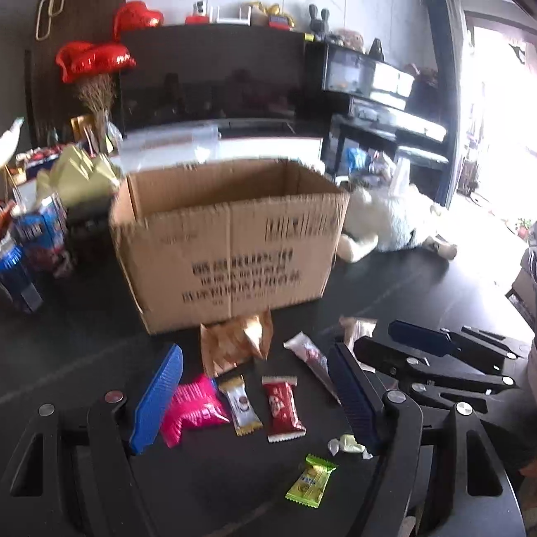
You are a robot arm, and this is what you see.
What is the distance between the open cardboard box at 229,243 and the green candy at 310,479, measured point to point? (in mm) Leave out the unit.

223

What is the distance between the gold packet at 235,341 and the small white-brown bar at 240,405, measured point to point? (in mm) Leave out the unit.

64

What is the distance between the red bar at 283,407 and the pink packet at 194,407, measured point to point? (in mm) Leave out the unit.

81

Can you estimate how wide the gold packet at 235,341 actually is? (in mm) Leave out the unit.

47

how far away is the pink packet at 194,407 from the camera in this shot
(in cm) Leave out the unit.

20.0

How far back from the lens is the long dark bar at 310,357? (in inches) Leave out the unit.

10.1

